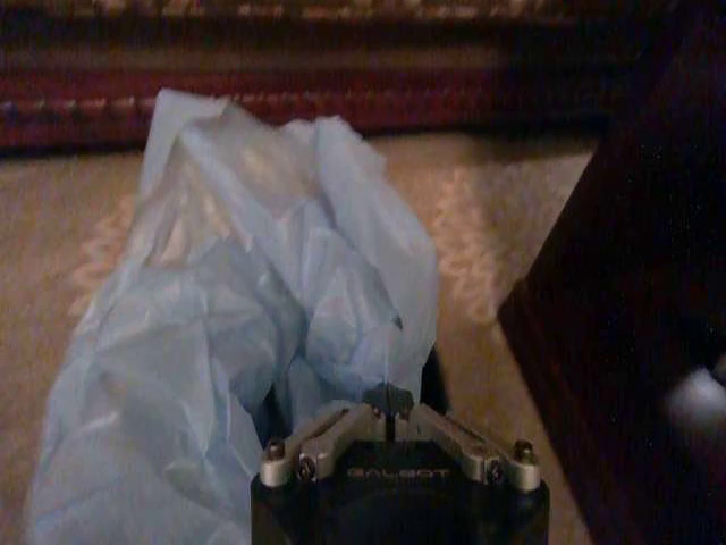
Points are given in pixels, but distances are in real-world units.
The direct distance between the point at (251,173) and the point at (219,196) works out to 1.0 inches.
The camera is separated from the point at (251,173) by 10.3 inches.
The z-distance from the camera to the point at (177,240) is 9.7 inches.
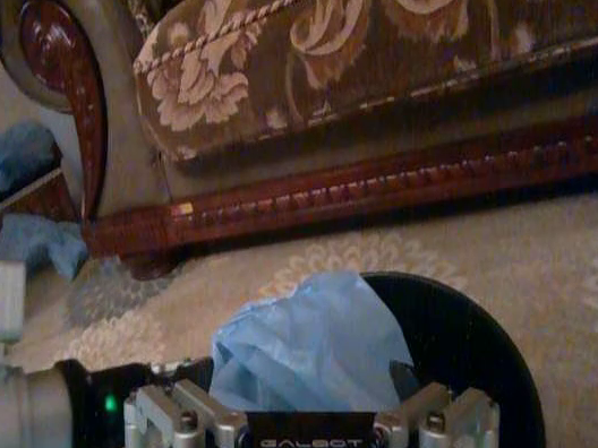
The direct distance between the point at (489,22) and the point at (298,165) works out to 15.3 inches.
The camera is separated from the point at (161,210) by 34.5 inches.
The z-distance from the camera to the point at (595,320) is 23.2 inches.
